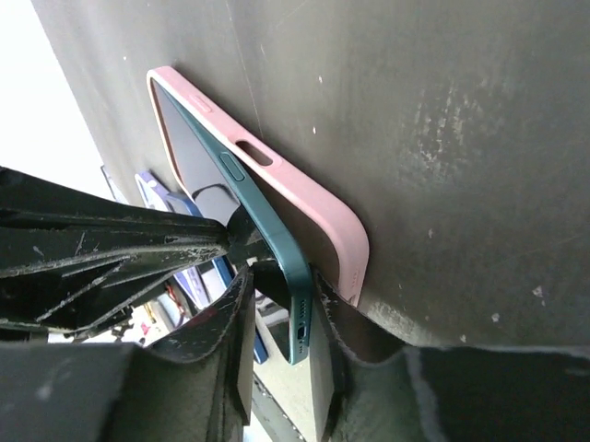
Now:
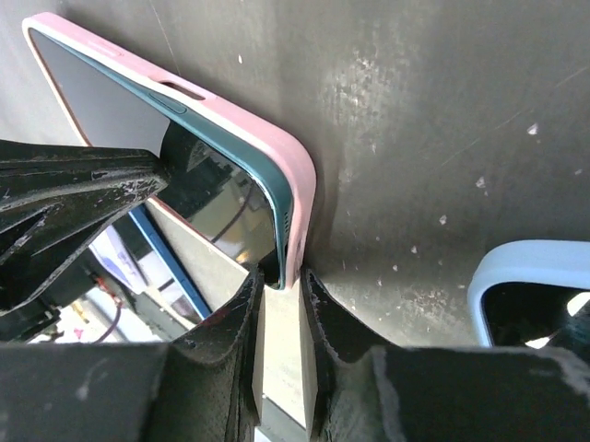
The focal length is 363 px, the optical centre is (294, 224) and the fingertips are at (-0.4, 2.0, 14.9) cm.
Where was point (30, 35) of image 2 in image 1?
[151, 83]
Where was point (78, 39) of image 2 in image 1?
[182, 92]
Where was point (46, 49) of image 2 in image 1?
[160, 95]
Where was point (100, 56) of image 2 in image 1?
[193, 110]
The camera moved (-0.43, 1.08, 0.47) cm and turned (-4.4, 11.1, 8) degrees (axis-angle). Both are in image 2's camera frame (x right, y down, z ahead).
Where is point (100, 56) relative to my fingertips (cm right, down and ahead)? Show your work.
Same point in image 1: (193, 110)
Lens distortion: small
Without the rotation = (193, 110) rotated by (4.4, -11.1, -8) degrees = (89, 90)
Shift in y = 90 - 56 = 34 px
Pixels from centre = 90 - 224 = -134 px
Depth = (focal length · move down - pixels from centre · move ahead) / shift = (363 · 1.08 - (-134) · 0.47) / 34 = (392.04 - (-62.98)) / 34 = 455.02 / 34 = 13.4 cm
Right of the camera ≈ -7.3 cm
Down from the camera ≈ -6.3 cm
Offset = (right, down, depth) - fingertips = (-7.3, -6.3, 13.4) - (-0.4, 2.0, 14.9) = (-6.9, -8.3, -1.5) cm
Would the fingertips close on that exact spot? no
